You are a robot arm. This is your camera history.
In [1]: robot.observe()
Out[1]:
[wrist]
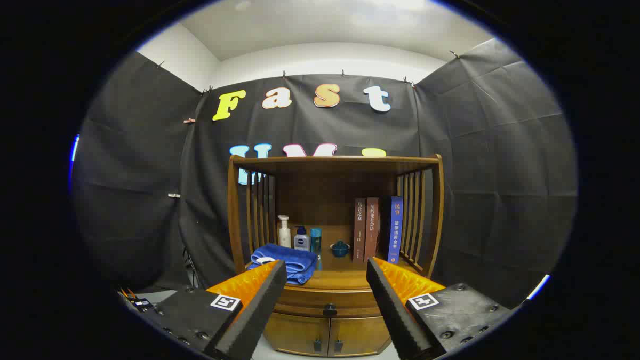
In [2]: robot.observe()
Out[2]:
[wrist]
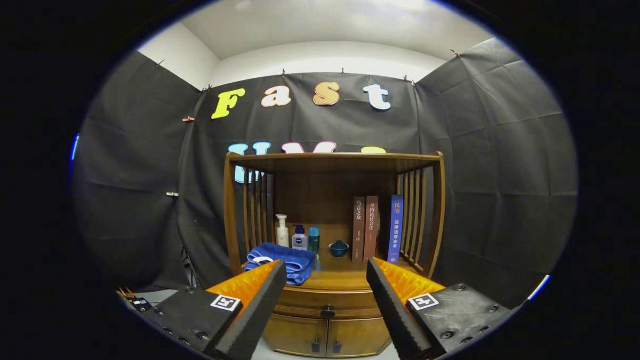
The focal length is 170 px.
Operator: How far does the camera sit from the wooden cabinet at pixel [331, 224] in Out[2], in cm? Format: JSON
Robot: {"result_cm": 71.3}
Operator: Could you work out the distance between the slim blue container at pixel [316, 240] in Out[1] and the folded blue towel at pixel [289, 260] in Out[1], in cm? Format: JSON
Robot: {"result_cm": 16.6}
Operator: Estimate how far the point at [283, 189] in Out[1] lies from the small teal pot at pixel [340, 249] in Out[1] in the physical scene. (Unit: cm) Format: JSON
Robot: {"result_cm": 38.5}
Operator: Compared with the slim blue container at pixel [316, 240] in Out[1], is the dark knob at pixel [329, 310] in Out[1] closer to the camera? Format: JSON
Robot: {"result": true}
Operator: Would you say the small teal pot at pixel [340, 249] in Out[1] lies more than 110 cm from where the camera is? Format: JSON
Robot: {"result": false}
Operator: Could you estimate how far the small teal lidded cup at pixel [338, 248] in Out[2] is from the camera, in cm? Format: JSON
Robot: {"result_cm": 58.3}
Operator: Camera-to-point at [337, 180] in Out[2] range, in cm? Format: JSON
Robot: {"result_cm": 73.2}
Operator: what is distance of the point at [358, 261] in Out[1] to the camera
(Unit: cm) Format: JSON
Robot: {"result_cm": 54.4}
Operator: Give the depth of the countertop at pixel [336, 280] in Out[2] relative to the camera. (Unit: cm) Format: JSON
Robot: {"result_cm": 40.2}
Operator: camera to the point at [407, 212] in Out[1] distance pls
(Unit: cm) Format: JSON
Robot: {"result_cm": 57.5}
